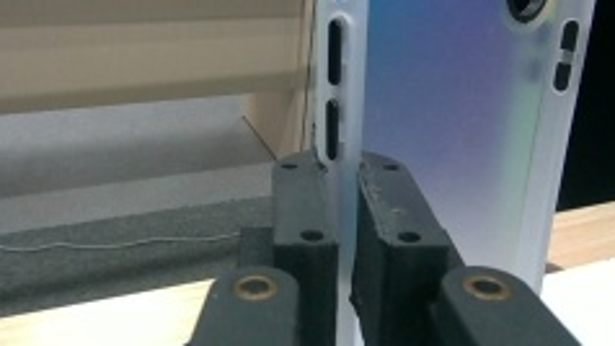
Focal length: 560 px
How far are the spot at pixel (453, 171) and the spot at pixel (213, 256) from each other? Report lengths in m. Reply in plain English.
Straight-line distance, the spot at pixel (453, 171) to the spot at pixel (213, 256): 1.413 m.
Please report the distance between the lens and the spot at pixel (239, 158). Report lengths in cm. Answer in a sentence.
The camera is separated from the spot at pixel (239, 158) by 205.3 cm.
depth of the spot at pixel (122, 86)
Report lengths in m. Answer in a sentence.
In this image, the depth of the spot at pixel (122, 86) is roughly 1.556 m.
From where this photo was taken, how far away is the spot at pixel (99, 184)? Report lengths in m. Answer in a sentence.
The depth of the spot at pixel (99, 184) is 1.823 m.
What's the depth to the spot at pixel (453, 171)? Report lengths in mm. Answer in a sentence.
The spot at pixel (453, 171) has a depth from the camera of 185 mm.
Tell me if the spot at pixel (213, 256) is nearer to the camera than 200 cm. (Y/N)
Y
